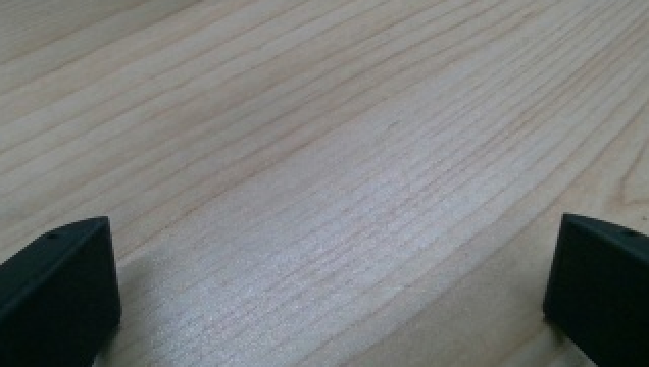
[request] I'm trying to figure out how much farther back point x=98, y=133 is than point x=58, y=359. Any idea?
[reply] 2.8 inches.
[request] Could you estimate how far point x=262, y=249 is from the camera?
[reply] 4.9 inches.
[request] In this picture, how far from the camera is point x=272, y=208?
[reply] 5.1 inches.
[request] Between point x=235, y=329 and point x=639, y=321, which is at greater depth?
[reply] Point x=235, y=329.
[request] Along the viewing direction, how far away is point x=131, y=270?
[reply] 4.6 inches.
